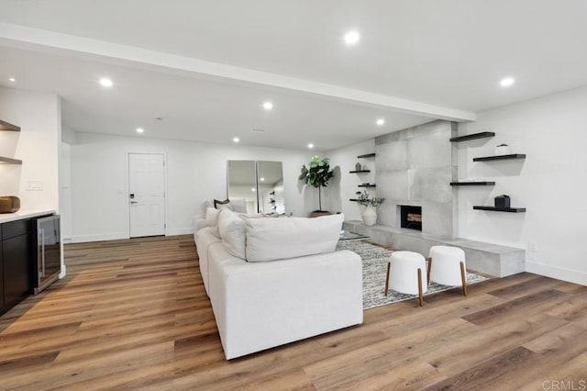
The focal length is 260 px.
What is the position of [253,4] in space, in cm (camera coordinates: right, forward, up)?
(-27, 176, 129)

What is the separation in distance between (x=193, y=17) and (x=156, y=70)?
793 millimetres

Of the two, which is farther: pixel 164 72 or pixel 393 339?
pixel 164 72

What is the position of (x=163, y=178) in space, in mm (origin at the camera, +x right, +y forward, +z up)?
(-3221, 6504, 421)

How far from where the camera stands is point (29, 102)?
3232mm

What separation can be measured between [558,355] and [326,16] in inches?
114

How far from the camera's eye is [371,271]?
12.0 feet

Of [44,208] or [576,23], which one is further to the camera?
[44,208]

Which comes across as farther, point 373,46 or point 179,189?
point 179,189

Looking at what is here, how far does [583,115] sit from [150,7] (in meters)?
4.68

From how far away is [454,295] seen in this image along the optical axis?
9.41 ft

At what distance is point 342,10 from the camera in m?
1.83

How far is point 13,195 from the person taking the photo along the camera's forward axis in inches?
125

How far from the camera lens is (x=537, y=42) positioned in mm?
2232

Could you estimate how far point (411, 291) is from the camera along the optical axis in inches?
104

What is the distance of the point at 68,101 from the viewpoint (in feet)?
12.0

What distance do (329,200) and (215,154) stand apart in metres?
3.72

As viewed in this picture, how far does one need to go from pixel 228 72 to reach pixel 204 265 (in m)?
2.04

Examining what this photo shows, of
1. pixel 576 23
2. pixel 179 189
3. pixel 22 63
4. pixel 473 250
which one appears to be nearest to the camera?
pixel 576 23

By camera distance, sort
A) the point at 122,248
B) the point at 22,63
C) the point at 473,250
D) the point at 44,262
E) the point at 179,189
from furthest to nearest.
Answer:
1. the point at 179,189
2. the point at 122,248
3. the point at 473,250
4. the point at 44,262
5. the point at 22,63

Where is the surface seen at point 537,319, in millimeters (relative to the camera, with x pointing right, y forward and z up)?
(2160, 2324, -1102)

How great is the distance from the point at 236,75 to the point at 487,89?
307cm

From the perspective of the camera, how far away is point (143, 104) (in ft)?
12.5
